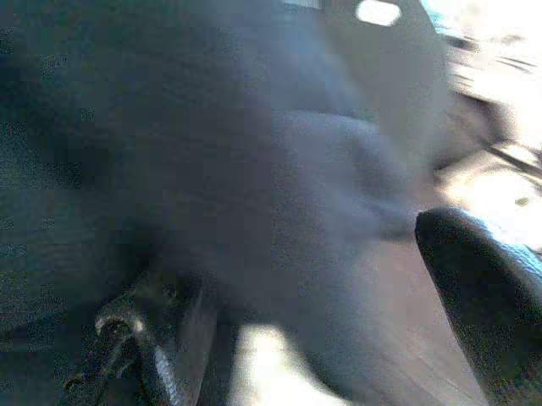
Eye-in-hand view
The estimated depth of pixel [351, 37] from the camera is 36.4 cm.
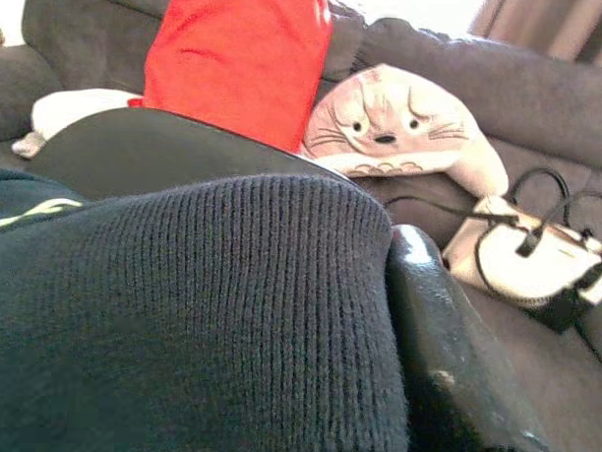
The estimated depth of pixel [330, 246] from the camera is 6.3 cm.
